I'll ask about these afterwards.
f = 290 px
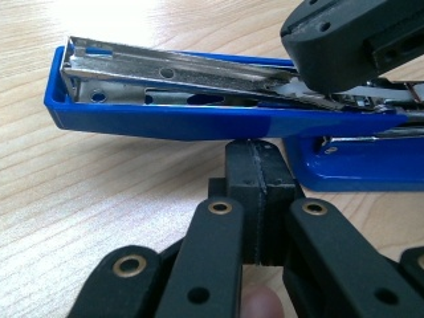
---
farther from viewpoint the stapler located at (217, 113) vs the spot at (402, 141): The spot at (402, 141)
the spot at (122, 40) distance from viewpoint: 143 mm
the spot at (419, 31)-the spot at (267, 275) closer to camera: The spot at (419, 31)
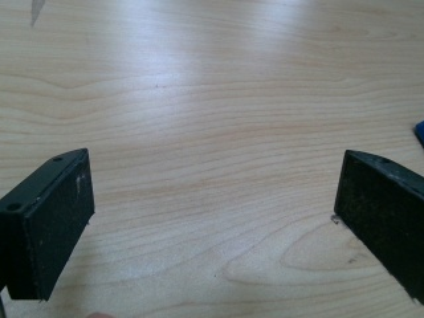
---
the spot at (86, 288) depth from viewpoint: 96 mm
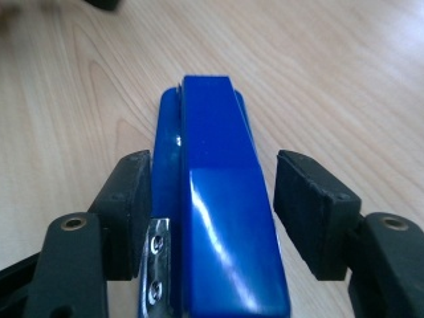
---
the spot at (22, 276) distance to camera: 60 mm
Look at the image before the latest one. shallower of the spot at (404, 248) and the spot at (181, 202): The spot at (404, 248)
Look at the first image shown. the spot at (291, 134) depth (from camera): 90 mm
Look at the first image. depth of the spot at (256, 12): 169 mm
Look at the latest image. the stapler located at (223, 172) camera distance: 78 mm
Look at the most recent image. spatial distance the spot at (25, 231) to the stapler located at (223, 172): 103 mm
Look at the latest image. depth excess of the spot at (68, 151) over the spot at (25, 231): 26 mm
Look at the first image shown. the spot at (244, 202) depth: 63 mm
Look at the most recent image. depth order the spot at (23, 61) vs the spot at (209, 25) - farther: The spot at (209, 25)
